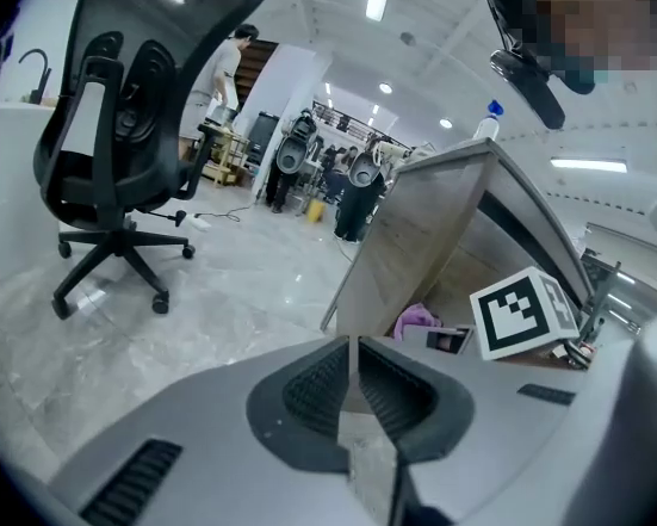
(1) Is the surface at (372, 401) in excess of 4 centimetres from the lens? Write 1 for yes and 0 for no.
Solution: 1
